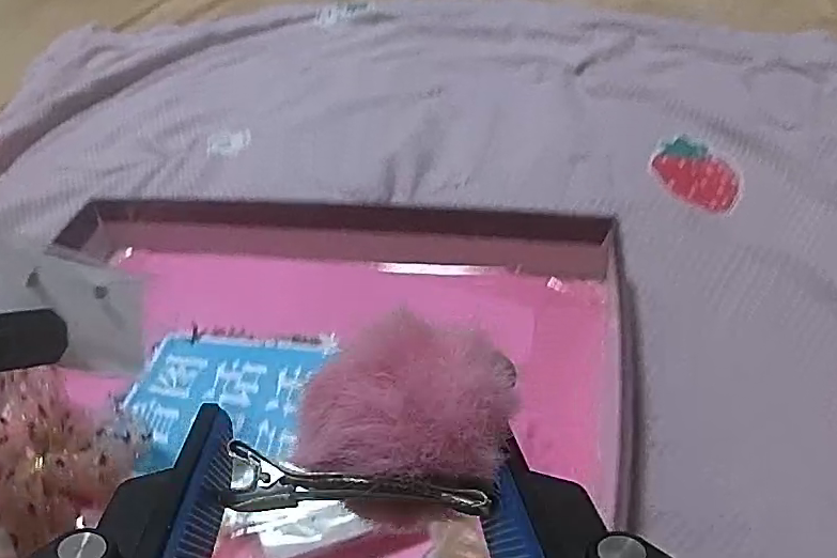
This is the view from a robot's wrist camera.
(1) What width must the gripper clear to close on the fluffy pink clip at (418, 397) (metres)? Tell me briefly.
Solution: The fluffy pink clip at (418, 397) is roughly 0.036 metres across.
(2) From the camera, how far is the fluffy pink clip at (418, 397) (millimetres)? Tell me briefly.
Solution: The fluffy pink clip at (418, 397) lies at roughly 102 millimetres from the camera.
